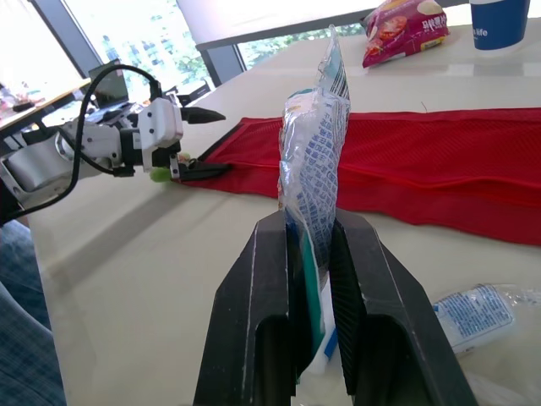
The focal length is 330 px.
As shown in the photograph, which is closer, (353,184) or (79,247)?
(353,184)

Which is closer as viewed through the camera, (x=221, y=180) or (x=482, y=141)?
(x=482, y=141)

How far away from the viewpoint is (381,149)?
0.353 meters

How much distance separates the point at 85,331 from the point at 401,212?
12.61 inches

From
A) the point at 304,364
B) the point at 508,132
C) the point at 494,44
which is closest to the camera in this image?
the point at 304,364

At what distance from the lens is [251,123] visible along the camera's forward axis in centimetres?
55.4

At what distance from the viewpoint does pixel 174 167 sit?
16.99 inches

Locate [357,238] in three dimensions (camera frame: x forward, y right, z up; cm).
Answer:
(7.5, 2.0, -0.8)

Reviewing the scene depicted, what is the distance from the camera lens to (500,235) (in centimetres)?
23.1

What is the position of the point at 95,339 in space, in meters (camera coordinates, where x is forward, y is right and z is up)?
(0.310, -0.166, -0.128)

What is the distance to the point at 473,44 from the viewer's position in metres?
0.500

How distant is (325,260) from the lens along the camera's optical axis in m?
0.079

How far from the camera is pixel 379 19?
586mm

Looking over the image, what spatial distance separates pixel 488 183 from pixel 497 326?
126 millimetres

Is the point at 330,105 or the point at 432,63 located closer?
the point at 330,105

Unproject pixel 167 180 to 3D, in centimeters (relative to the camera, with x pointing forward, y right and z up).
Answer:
(50.0, -15.6, 3.5)

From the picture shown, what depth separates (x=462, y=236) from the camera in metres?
0.247

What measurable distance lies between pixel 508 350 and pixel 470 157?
0.176 m

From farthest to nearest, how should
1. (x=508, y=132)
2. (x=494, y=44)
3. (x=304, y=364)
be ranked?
(x=494, y=44) → (x=508, y=132) → (x=304, y=364)

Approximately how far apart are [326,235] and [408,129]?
1.069ft

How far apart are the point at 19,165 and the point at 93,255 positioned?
13.7cm

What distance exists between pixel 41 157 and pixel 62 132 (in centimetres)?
3.5

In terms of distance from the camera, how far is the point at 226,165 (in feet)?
1.464
